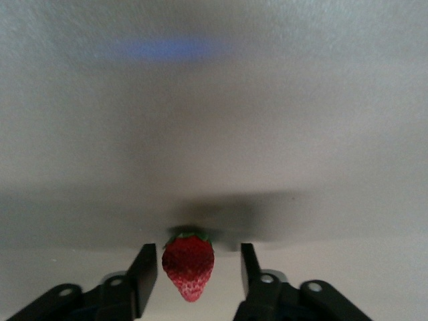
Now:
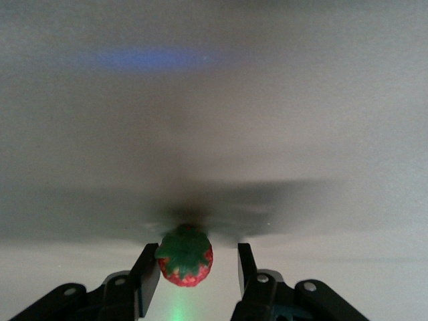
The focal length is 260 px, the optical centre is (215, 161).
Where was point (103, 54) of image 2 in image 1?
[293, 230]
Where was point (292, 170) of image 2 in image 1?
[381, 281]
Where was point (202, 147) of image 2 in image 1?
[329, 270]
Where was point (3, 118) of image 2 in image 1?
[221, 257]
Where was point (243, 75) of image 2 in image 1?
[363, 238]
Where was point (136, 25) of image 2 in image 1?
[317, 221]
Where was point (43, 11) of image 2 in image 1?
[276, 217]
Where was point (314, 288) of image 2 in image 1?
on the gripper
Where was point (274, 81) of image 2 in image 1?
[378, 240]
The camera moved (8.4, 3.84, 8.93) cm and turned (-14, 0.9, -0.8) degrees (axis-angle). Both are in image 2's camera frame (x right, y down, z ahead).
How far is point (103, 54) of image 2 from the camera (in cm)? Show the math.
Match in image 1: (293, 230)
Lens distortion: small
With the camera's turn undone = (293, 230) rotated by (14, -0.9, 0.8) degrees = (286, 166)
Parallax in x = 286 − 103 = 183 px
Pixels from centre = 286 − 215 = 71 px
Depth = (focal length × move right − pixels from centre × move ahead) ÷ parallax = (260 × 8.4 − 71 × 8.93) ÷ 183 = (2184 − 634.03) ÷ 183 = 1549.97 ÷ 183 = 8.5 cm
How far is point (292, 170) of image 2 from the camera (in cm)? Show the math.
Match in image 1: (381, 281)
Lens distortion: small
With the camera's turn undone = (381, 281) rotated by (14, -0.9, 0.8) degrees = (362, 212)
Parallax in x = 362 − 292 = 70 px
Pixels from centre = 362 − 215 = 147 px
Depth = (focal length × move right − pixels from centre × move ahead) ÷ parallax = (260 × 8.4 − 147 × 8.93) ÷ 70 = (2184 − 1312.71) ÷ 70 = 871.29 ÷ 70 = 12.4 cm
